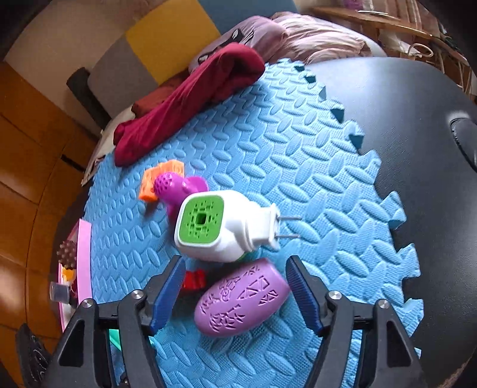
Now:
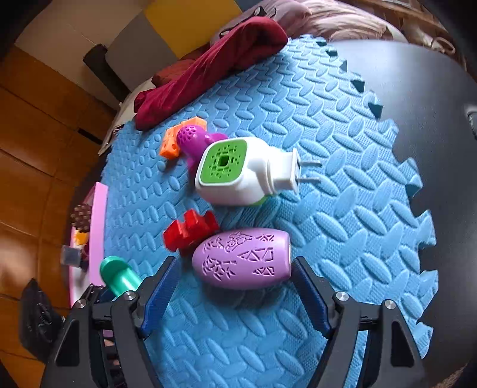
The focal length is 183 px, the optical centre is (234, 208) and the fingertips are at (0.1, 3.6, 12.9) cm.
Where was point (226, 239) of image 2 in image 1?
[218, 291]
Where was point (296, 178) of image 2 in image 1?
[275, 235]
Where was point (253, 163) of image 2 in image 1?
[230, 223]
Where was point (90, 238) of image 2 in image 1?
[77, 278]
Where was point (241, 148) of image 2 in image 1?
[218, 205]
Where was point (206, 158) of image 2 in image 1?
[184, 215]
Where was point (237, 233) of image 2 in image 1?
[223, 281]
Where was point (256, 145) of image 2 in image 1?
[233, 201]
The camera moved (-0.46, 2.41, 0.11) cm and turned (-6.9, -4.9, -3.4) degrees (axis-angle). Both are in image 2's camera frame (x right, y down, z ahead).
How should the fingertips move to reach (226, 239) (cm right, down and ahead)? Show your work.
In image 1: (218, 291)
Lens distortion: too large to triangulate
Depth by eye ≈ 12.2 cm
Right of the camera = (x − centre x) × depth / focal length = (226 − 234) × 12.2 / 183 = -0.5 cm
Down from the camera = (y − centre y) × depth / focal length = (239 − 208) × 12.2 / 183 = 2.1 cm
Offset = (right, down, depth) − fingertips = (-0.5, 2.1, 12.2) − (0.1, 3.6, 12.9) = (-0.6, -1.5, -0.7) cm
Between the fingers? maybe
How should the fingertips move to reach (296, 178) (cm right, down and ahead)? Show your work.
In image 1: (275, 235)
Lens distortion: small
Without the rotation = (275, 235) rotated by (6.9, 4.9, 3.4) degrees = (290, 216)
Shift in y = 216 − 178 = 38 px
Pixels from centre = 216 − 208 = 8 px
Depth = (focal length × move down − pixels from centre × move ahead) / shift = (183 × 2.41 − 8 × 0.11) / 38 = (441.03 − 0.88) / 38 = 440.15 / 38 = 11.6 cm
Right of the camera ≈ 4.1 cm
Down from the camera ≈ -2.0 cm
Offset = (right, down, depth) − fingertips = (4.1, -2.0, 11.6) − (0.1, 3.6, 12.9) = (4.0, -5.6, -1.3) cm
Between the fingers? no
